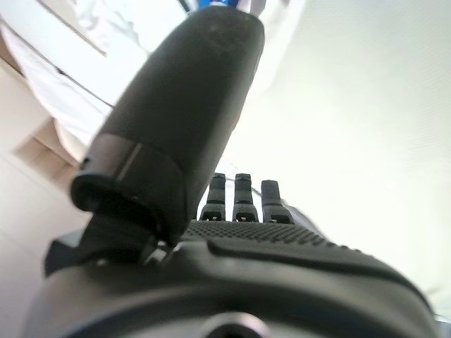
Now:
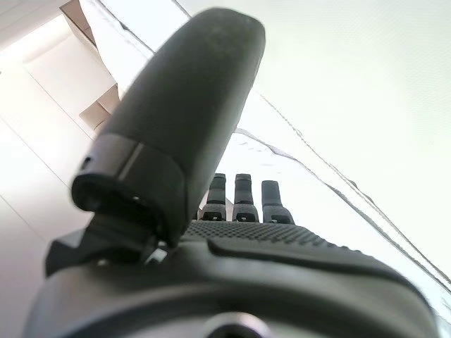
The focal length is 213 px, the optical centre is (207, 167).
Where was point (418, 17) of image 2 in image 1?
[291, 92]
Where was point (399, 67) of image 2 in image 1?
[287, 122]
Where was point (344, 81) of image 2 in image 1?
[255, 130]
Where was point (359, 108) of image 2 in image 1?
[269, 149]
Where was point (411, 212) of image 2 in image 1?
[322, 223]
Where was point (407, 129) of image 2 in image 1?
[303, 164]
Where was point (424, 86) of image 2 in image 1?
[305, 135]
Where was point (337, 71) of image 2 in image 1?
[249, 123]
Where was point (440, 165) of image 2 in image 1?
[329, 187]
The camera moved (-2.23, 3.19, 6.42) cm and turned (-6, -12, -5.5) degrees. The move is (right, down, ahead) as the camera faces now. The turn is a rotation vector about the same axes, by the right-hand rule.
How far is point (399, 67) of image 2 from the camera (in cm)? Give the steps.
In image 1: (287, 122)
Lens distortion: small
With the camera's turn undone = (287, 122) rotated by (6, 12, 5.5) degrees = (352, 103)
Parallax in x = 352 - 399 = -47 px
Pixels from centre = 352 - 207 = 145 px
Depth = (focal length * move right - pixels from centre * move ahead) / parallax = (213 * (-2.23) - 145 * 6.42) / (-47) = (-474.99 - 930.9) / (-47) = -1405.89 / (-47) = 29.9 cm
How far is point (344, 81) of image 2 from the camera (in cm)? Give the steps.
In image 1: (255, 130)
Lens distortion: small
With the camera's turn undone = (255, 130) rotated by (6, 12, 5.5) degrees = (312, 110)
Parallax in x = 312 - 344 = -32 px
Pixels from centre = 312 - 207 = 105 px
Depth = (focal length * move right - pixels from centre * move ahead) / parallax = (213 * (-2.23) - 105 * 6.42) / (-32) = (-474.99 - 674.1) / (-32) = -1149.09 / (-32) = 35.9 cm
